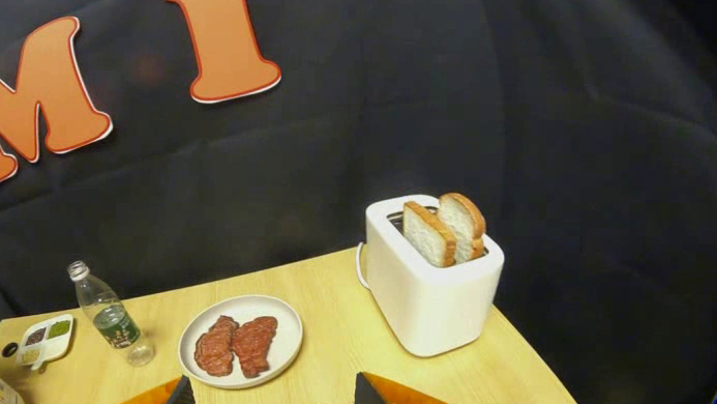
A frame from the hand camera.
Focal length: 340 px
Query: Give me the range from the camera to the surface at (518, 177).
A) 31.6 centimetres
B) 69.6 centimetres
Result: B
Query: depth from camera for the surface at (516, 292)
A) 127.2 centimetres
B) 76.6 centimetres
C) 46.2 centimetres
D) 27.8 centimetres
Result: B
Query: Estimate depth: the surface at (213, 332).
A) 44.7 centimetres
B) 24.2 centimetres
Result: A
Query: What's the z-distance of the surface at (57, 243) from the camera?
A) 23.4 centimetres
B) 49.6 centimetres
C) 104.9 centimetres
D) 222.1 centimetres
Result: B
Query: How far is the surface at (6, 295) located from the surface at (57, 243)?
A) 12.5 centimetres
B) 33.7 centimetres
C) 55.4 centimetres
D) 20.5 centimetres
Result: B
